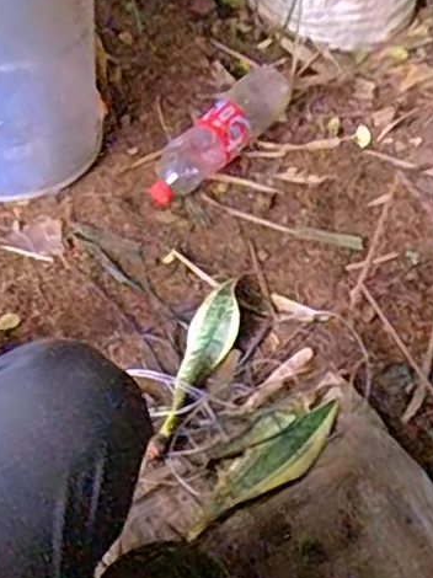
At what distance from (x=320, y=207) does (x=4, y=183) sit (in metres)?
0.497

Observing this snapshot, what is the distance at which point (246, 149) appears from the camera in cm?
126.1

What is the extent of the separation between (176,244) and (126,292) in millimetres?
117

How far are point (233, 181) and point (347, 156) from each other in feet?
0.670

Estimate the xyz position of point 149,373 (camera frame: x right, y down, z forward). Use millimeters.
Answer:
(-88, 111, 978)

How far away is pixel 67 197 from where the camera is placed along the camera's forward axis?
117.4 cm

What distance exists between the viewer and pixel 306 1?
52.97 inches

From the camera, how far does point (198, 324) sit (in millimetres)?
1024

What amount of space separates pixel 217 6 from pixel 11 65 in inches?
21.03

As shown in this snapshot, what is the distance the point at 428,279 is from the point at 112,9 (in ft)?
2.491

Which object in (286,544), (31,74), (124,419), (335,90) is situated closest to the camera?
(124,419)

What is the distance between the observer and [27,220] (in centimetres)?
115.2

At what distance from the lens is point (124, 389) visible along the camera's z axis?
465 millimetres

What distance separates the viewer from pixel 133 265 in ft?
3.641

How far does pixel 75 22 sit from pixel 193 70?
47.6 cm

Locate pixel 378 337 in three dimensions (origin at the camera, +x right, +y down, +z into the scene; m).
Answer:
(0.224, 0.068, 1.042)

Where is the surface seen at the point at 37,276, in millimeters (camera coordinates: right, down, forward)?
(-256, -18, 1078)

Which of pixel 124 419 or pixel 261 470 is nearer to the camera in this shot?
pixel 124 419

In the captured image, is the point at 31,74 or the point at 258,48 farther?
the point at 258,48

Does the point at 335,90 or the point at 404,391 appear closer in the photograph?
the point at 404,391

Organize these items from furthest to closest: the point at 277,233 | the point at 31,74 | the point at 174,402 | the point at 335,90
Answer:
the point at 335,90 > the point at 277,233 > the point at 31,74 > the point at 174,402

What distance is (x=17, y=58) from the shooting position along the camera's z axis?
105.7 centimetres

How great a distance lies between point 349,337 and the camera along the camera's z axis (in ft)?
3.404
